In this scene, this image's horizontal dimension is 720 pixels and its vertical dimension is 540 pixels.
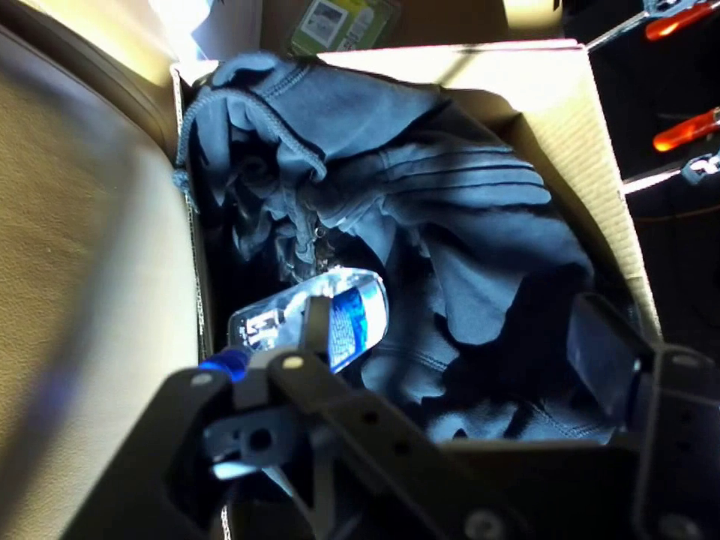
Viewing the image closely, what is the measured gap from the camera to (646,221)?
54.73 inches

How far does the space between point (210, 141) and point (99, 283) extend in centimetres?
12.5

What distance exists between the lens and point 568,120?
1.524 ft

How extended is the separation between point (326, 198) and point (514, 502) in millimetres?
349

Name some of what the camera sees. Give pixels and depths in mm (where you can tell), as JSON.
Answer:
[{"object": "bottle", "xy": [280, 315]}, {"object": "green package", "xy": [344, 26], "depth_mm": 620}]

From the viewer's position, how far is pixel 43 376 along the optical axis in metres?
0.265

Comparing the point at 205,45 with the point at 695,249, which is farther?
the point at 695,249

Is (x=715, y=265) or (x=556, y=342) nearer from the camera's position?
(x=556, y=342)

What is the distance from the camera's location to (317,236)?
0.445 metres

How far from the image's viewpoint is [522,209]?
16.59 inches

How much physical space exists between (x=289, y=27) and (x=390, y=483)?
2.084ft

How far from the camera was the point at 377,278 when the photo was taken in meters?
0.446

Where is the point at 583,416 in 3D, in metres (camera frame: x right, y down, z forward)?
(0.148, 0.097, 0.365)

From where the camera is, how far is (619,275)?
424mm

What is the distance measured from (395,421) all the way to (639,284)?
1.212 ft

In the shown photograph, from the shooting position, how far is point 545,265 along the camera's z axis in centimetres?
42.4

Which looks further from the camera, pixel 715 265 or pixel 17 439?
pixel 715 265

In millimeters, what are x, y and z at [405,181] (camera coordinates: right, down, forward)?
(36, -70, 438)
